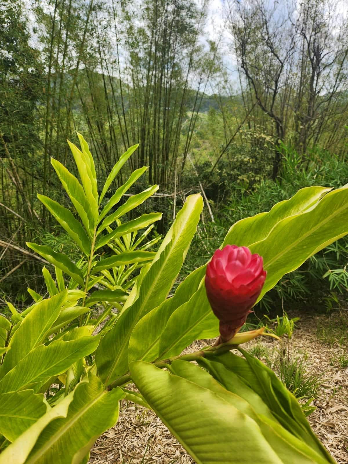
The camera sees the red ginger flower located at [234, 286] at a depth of 14 in.
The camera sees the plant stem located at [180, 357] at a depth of 17 in.
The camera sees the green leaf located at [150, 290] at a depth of 20 in.
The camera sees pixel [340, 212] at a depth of 17 in.
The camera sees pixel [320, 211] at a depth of 17 in.
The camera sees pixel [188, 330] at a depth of 18 in.
